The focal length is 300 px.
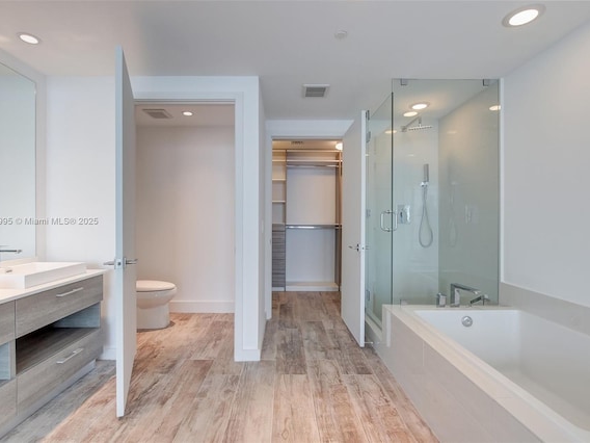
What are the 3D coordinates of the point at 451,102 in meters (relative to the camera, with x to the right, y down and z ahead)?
(1.42, -1.08, 2.70)

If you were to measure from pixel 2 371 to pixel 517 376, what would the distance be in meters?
3.00

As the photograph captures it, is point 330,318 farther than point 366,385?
Yes

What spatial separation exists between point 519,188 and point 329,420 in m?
2.08

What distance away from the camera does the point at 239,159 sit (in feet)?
7.96

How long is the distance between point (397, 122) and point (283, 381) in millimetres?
2400

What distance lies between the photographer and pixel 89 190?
2.44 metres

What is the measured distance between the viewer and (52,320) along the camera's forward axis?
6.01ft

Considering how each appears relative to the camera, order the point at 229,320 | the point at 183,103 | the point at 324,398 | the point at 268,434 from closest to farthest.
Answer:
the point at 268,434 → the point at 324,398 → the point at 183,103 → the point at 229,320

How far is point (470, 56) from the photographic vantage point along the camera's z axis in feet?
6.67

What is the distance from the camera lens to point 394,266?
9.69 feet

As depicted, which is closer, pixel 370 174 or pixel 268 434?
pixel 268 434

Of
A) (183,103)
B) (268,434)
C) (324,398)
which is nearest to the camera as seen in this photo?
(268,434)

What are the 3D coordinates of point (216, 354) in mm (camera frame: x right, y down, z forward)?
(-671, 1136, 2562)

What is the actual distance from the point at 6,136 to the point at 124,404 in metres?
1.98

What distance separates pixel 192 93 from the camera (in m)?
2.39

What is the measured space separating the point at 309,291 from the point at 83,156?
3.48 m

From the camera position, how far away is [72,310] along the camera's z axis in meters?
1.98

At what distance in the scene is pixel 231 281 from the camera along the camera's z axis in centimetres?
369

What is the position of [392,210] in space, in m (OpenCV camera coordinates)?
(0.92, -0.10, 2.82)

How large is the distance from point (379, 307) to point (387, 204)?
95cm

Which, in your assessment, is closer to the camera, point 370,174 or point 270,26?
point 270,26

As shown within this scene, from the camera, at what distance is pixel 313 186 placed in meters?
4.99
